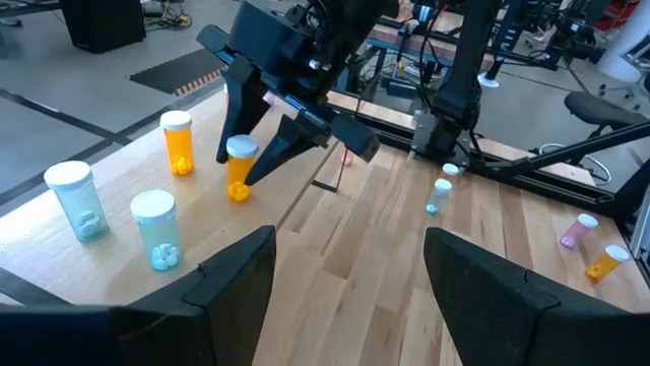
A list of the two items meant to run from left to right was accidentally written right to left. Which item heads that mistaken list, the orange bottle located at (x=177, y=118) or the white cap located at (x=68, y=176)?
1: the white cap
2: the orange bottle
2
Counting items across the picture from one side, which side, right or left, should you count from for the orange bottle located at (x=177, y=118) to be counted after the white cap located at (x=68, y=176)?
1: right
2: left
2
